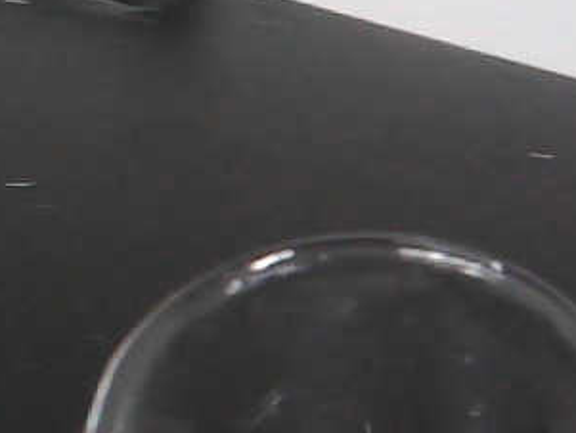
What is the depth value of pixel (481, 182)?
About 499 millimetres
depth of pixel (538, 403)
About 109 millimetres
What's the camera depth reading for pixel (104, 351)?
About 367 millimetres
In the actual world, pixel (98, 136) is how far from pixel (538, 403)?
About 420 millimetres
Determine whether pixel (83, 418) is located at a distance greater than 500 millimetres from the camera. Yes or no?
No
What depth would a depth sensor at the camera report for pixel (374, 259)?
About 123 millimetres
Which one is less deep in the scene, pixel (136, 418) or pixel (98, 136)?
Pixel (136, 418)
